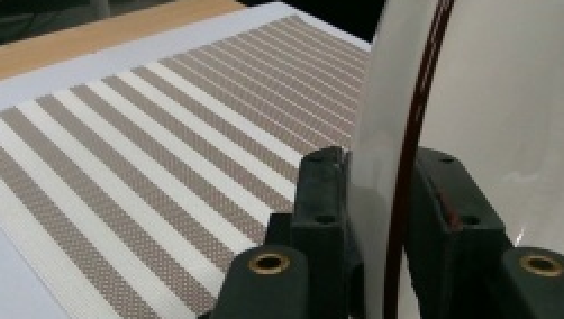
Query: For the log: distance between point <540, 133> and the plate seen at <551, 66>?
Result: 27 millimeters.
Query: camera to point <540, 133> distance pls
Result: 178 millimeters.
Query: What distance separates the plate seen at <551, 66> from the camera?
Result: 165 millimeters.
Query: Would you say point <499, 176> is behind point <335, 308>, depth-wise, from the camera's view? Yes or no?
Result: Yes.
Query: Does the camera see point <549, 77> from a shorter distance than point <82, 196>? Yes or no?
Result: Yes.
